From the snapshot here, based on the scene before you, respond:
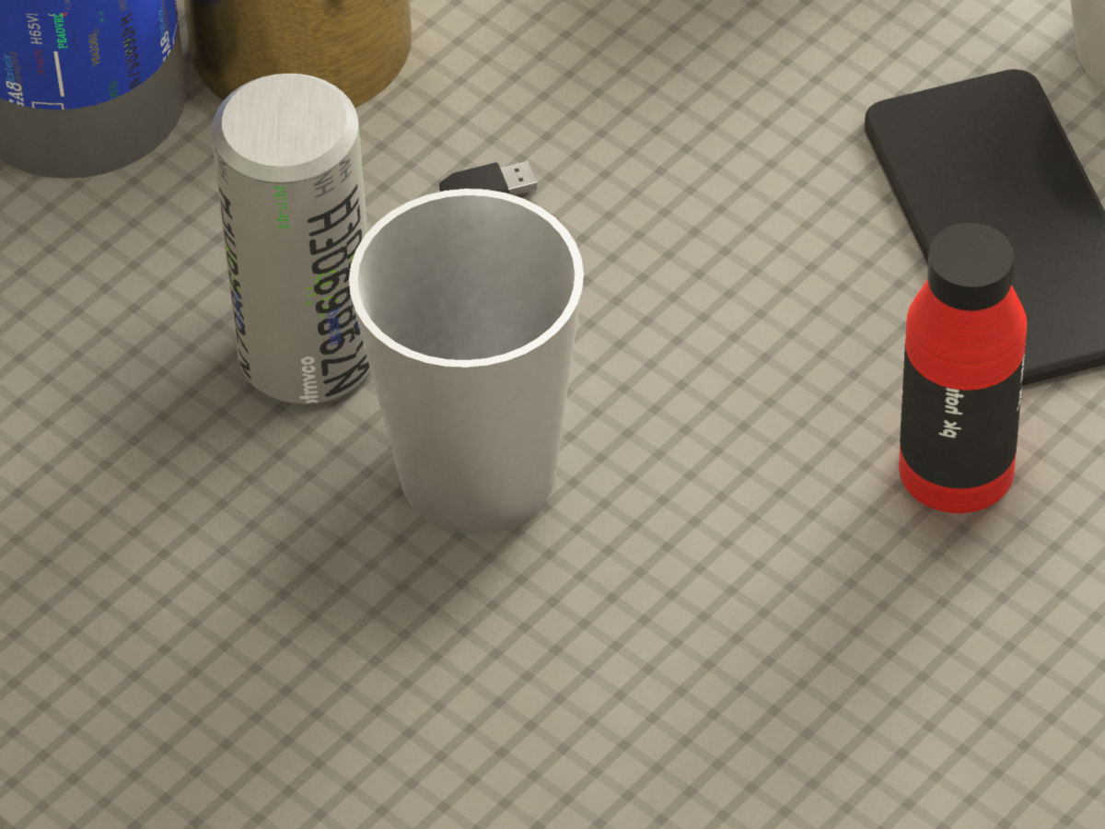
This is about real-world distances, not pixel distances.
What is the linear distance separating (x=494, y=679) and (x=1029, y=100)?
0.343 meters

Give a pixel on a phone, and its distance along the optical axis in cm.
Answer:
(1011,188), 182.7 cm

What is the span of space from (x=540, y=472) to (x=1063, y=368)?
0.207 m

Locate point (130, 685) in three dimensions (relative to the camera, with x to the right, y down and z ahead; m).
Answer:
(-0.153, 0.098, 1.698)

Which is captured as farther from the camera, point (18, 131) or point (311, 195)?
point (18, 131)

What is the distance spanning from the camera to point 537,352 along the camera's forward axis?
5.413ft

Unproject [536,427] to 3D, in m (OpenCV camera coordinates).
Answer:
(-0.006, 0.005, 1.692)

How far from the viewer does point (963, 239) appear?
166.2 centimetres

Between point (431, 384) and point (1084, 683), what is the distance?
10.22 inches

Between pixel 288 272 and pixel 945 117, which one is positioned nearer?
pixel 288 272

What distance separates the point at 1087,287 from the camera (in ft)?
5.887

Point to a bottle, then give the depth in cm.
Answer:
(962, 373), 167.5 cm

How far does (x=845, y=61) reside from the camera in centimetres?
188.3

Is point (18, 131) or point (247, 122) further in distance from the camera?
point (18, 131)

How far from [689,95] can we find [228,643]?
0.318 metres

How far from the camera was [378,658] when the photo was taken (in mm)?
1703

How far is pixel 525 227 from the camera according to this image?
1.695 meters

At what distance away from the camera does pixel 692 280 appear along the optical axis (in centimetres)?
181.3

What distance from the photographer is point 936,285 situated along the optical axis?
165.7 centimetres
